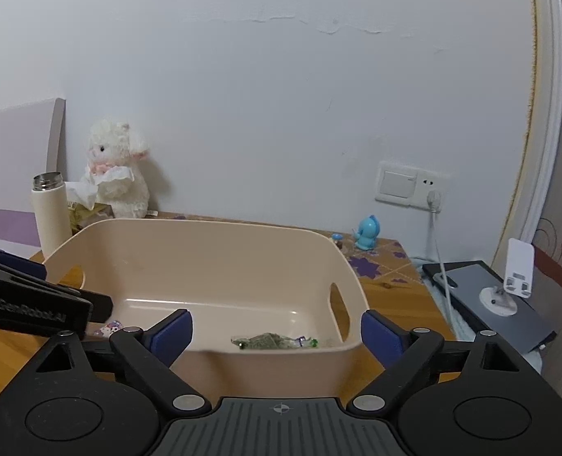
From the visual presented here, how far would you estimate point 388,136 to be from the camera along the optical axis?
59.3cm

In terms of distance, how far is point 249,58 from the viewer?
547mm

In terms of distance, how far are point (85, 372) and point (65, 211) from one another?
1.532 ft

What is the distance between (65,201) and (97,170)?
0.480 ft

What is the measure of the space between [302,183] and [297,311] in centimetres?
33.5

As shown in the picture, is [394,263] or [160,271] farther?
[394,263]

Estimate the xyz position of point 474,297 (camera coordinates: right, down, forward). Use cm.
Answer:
(39.7, 13.9, 52.4)

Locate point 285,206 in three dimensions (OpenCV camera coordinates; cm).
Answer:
(1.0, -4.6, 66.6)

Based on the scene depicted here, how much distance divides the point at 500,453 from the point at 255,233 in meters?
0.331

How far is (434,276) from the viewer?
0.594 meters

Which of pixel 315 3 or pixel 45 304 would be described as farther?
pixel 315 3

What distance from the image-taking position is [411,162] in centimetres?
60.9

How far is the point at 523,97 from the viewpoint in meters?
0.516

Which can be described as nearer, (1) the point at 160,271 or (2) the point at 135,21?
(1) the point at 160,271

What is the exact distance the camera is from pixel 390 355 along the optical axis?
10.2 cm

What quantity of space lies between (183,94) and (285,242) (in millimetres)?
427

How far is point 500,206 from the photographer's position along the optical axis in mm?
630

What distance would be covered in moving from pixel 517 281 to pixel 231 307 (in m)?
0.509

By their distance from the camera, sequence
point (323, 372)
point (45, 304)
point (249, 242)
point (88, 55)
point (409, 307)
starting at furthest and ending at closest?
point (88, 55) > point (409, 307) > point (249, 242) > point (323, 372) > point (45, 304)

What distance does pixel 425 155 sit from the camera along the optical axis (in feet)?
1.973

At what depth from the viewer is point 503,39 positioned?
1.530 feet

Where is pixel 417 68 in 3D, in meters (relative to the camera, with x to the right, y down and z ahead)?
(0.282, -0.337, 0.531)

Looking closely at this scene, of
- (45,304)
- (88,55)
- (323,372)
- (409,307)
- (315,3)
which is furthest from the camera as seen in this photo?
(88,55)
